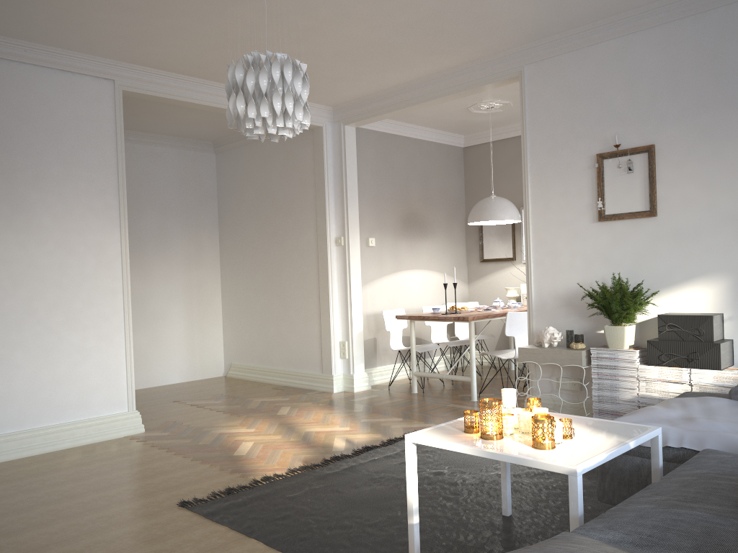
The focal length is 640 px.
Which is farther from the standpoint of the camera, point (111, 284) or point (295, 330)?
point (295, 330)

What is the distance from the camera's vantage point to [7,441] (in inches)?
166

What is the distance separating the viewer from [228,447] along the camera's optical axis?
4.33 metres

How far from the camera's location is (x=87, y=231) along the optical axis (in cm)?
464

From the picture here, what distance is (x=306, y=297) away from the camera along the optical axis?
6542 mm

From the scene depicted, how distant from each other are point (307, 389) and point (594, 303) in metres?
3.29

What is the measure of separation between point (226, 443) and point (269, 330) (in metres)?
2.64

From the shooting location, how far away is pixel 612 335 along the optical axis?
4.15 m

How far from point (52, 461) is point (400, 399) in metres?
2.86

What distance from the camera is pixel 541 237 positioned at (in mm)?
4765

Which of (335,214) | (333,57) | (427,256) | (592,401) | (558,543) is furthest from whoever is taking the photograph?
(427,256)

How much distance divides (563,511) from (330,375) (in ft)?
11.8

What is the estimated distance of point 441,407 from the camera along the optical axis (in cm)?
535

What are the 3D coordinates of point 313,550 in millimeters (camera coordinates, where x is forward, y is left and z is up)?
(2624, 229, -1084)

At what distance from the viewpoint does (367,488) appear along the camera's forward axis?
3.36m

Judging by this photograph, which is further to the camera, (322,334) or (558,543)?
(322,334)

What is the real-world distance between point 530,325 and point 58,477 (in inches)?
132

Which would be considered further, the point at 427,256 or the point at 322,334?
the point at 427,256

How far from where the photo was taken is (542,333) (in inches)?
177

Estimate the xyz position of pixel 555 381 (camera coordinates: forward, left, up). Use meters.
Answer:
(4.38, -1.28, -0.65)

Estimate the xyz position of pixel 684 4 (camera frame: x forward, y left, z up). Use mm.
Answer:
(3961, -1954, 1749)

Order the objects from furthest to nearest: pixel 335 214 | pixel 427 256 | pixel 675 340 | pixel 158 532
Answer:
pixel 427 256 → pixel 335 214 → pixel 675 340 → pixel 158 532

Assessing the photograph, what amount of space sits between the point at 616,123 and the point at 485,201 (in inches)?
80.8
